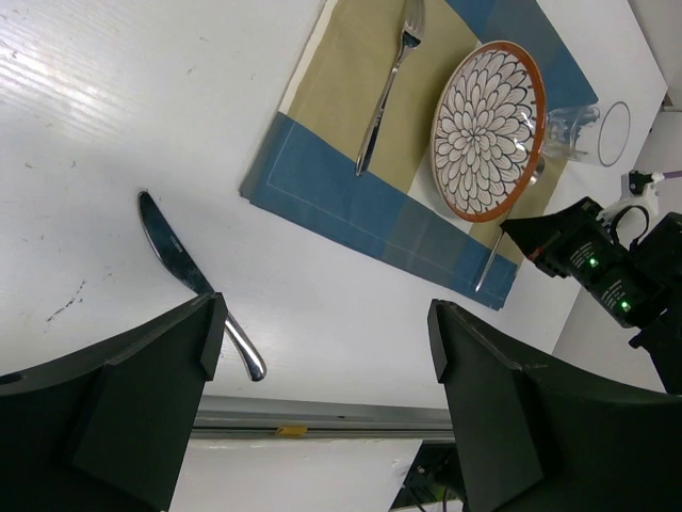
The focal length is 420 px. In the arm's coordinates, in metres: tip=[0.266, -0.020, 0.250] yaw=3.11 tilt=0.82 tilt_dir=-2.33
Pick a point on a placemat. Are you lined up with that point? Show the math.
Placemat: pixel (387, 213)
Where the gripper would land if lowered straight down: (161, 206)
Error right in the picture ≈ 0.238 m
Error up in the picture ≈ -0.030 m
Picture right, in the arm's axes = (cos(yaw), sin(yaw)) = (cos(3.11), sin(3.11)) = (-1.000, 0.032)
Picture up, in the arm's axes = (-sin(yaw), cos(yaw)) = (-0.032, -1.000)
Move = error right · picture right + error up · picture up = 0.238 · (-1.000, 0.032) + (-0.030) · (-0.032, -1.000) = (-0.237, 0.038) m
Target = tip + move = (0.266, -0.020) + (-0.237, 0.038) = (0.029, 0.018) m
Length of the move = √((-0.237)² + 0.038²) = 0.240 m
Lined up (within 0.02 m)? 0.240 ≥ 0.02, so no
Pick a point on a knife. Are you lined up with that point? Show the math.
Knife: pixel (172, 253)
Where the gripper would land if lowered straight down: (161, 206)
Error right in the picture ≈ 0.004 m
Error up in the picture ≈ -0.040 m
Picture right, in the arm's axes = (cos(yaw), sin(yaw)) = (cos(3.11), sin(3.11)) = (-1.000, 0.032)
Picture up, in the arm's axes = (-sin(yaw), cos(yaw)) = (-0.032, -1.000)
Move = error right · picture right + error up · picture up = 0.004 · (-1.000, 0.032) + (-0.040) · (-0.032, -1.000) = (-0.003, 0.040) m
Target = tip + move = (0.266, -0.020) + (-0.003, 0.040) = (0.263, 0.020) m
Length of the move = √((-0.003)² + 0.040²) = 0.040 m
Lined up (within 0.02 m)? 0.040 ≥ 0.02, so no
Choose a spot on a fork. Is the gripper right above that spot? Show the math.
Fork: pixel (412, 26)
Where the gripper would land if lowered straight down: (161, 206)
Error right in the picture ≈ 0.252 m
Error up in the picture ≈ 0.160 m
Picture right, in the arm's axes = (cos(yaw), sin(yaw)) = (cos(3.11), sin(3.11)) = (-1.000, 0.032)
Picture up, in the arm's axes = (-sin(yaw), cos(yaw)) = (-0.032, -1.000)
Move = error right · picture right + error up · picture up = 0.252 · (-1.000, 0.032) + 0.160 · (-0.032, -1.000) = (-0.257, -0.152) m
Target = tip + move = (0.266, -0.020) + (-0.257, -0.152) = (0.009, -0.172) m
Length of the move = √((-0.257)² + (-0.152)²) = 0.299 m
Lined up (within 0.02 m)? 0.299 ≥ 0.02, so no
